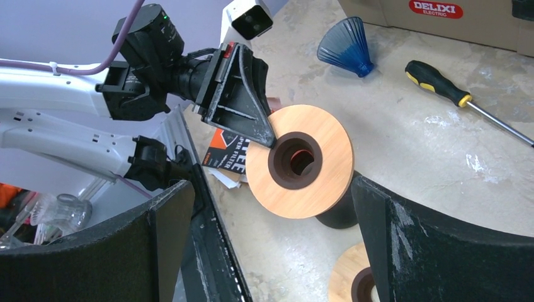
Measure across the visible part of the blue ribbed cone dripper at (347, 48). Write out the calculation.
Physical size ≈ 8.5 cm
Opposite edges: (317, 57), (366, 44)
Size in pixels = √((366 − 317)² + (57 − 44)²) = 51 px
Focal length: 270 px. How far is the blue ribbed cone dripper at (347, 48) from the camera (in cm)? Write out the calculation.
Distance from the camera = focal length × physical size ÷ size in pixels = 270 × 8.5 ÷ 51 = 45.0 cm
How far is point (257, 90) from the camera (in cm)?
33.7
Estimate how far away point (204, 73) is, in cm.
33.2
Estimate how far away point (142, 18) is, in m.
0.302
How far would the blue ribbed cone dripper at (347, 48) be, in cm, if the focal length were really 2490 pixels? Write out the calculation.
Distance from the camera = focal length × physical size ÷ size in pixels = 2490 × 8.5 ÷ 51 = 415.0 cm
